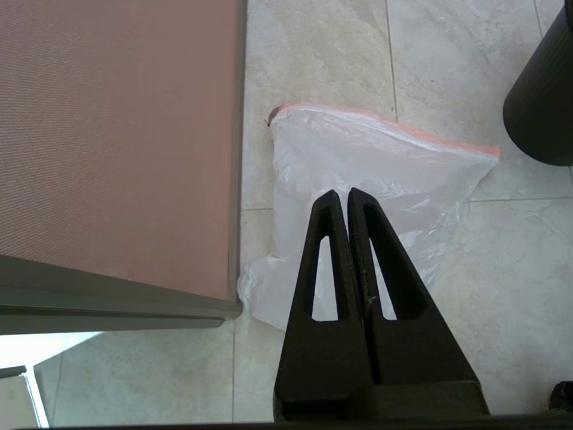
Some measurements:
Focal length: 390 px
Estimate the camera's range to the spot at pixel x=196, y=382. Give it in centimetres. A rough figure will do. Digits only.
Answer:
67
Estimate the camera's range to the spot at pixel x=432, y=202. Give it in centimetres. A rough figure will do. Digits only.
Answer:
59
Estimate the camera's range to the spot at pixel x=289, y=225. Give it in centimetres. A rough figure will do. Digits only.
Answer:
58
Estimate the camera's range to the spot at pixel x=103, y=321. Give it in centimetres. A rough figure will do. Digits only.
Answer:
30
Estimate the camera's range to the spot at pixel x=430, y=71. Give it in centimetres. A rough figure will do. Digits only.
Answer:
78
